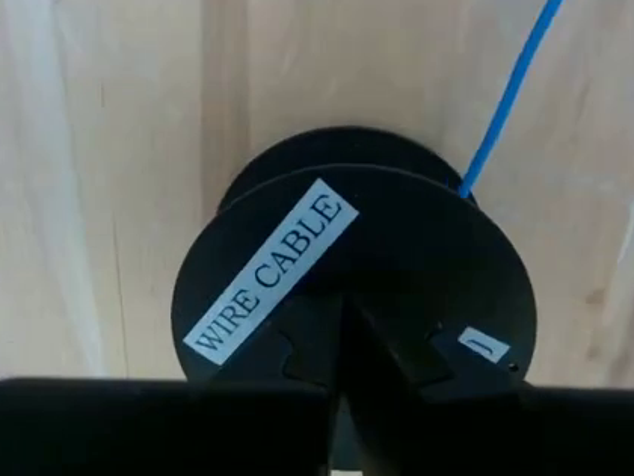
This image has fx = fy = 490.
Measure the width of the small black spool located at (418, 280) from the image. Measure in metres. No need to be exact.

0.06

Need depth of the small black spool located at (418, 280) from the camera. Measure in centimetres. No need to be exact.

9

